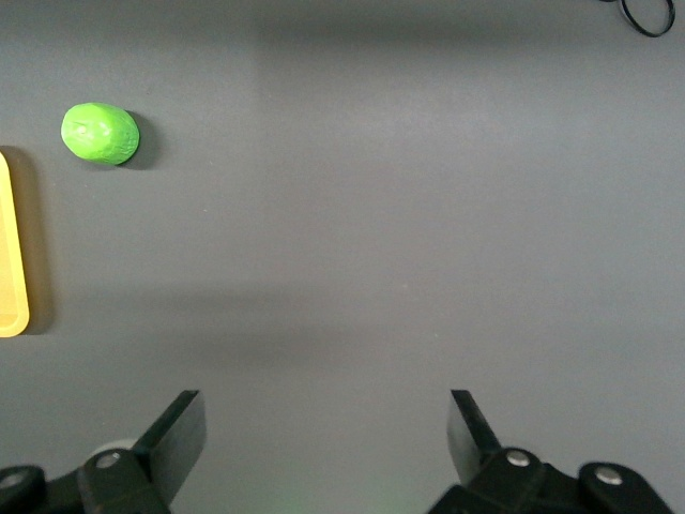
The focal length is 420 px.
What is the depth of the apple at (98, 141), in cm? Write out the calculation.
Real span ≈ 7.0 cm
Edges: (96, 163), (104, 104)
Span in pixels = √((104 − 96)² + (163 − 104)²) = 60 px
Depth = focal length × real span ÷ span in pixels = 420 × 7.0 ÷ 60 = 49.0 cm
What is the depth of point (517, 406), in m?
0.616
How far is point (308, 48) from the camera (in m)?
0.520
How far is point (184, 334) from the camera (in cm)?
59.7
